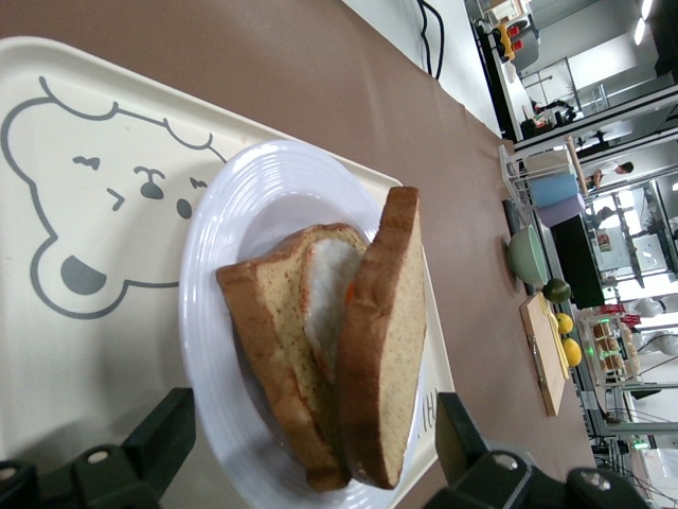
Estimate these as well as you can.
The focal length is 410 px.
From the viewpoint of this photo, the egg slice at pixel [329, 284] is 8.4 inches away.
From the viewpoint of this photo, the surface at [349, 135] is 15.6 inches away.
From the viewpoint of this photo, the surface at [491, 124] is 46.6 inches away.
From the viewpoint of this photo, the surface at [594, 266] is 69.7 inches away.
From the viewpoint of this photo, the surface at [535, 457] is 27.2 inches away.
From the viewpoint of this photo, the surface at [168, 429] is 5.1 inches away.
